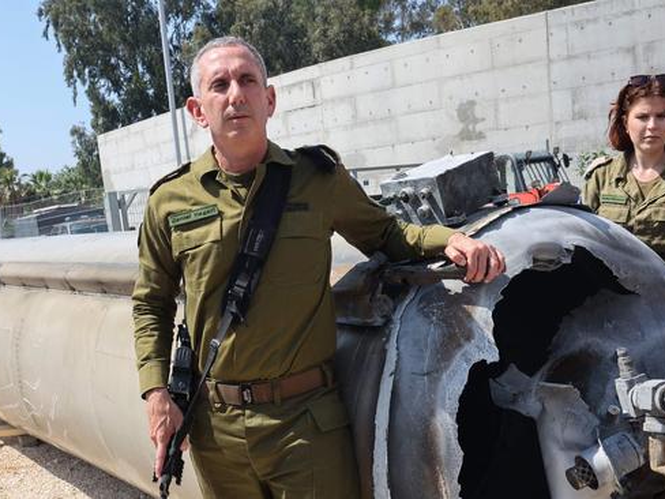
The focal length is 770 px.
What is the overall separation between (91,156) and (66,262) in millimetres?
43372

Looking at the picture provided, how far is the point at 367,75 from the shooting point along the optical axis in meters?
16.4

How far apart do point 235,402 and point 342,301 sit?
43cm

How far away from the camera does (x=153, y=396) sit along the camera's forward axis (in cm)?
212

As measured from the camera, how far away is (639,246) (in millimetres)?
2229

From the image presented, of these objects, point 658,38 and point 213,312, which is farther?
point 658,38

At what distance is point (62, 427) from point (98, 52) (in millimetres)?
38826

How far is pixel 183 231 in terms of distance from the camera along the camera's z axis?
2116mm

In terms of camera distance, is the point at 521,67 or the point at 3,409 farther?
the point at 521,67

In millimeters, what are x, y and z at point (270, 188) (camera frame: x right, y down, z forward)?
(-167, -164, 2100)

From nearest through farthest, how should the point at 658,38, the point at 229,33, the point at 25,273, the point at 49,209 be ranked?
the point at 25,273 → the point at 658,38 → the point at 49,209 → the point at 229,33

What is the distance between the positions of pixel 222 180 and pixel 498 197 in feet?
2.82

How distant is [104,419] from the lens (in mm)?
3375

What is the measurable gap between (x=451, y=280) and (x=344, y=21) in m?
32.4

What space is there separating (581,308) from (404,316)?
0.58 m

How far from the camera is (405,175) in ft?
7.88

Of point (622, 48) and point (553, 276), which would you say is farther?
point (622, 48)

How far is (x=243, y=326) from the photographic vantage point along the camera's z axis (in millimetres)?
2019

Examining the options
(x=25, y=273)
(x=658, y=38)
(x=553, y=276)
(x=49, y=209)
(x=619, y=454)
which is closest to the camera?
(x=619, y=454)

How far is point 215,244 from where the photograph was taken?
2.07 meters

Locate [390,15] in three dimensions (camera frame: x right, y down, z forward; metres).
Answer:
(2.77, -11.17, 36.86)

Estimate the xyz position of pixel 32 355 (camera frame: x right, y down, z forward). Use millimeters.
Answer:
(-1572, 553, 4114)

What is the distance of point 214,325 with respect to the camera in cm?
208
